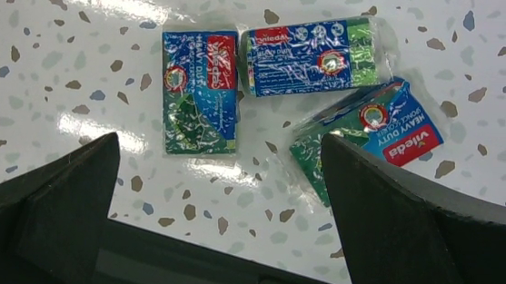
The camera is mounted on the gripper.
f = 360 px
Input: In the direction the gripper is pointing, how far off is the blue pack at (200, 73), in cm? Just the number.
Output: 15.7
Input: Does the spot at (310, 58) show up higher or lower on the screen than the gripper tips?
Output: Higher.
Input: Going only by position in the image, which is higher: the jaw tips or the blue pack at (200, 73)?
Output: The blue pack at (200, 73).
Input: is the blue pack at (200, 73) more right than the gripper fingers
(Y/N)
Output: N.
